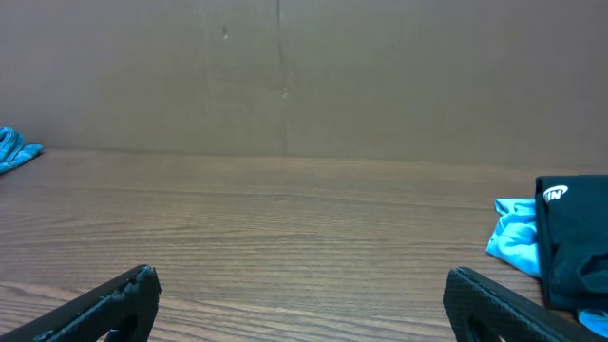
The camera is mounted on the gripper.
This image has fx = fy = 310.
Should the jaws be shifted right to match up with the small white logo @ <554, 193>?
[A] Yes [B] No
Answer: [A] Yes
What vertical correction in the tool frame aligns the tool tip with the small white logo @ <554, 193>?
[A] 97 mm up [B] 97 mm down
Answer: [B] 97 mm down
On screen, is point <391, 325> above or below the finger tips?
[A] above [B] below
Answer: [B] below
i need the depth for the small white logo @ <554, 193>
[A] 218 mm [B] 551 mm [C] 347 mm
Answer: [C] 347 mm
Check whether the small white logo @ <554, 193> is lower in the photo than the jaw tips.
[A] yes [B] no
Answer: [B] no
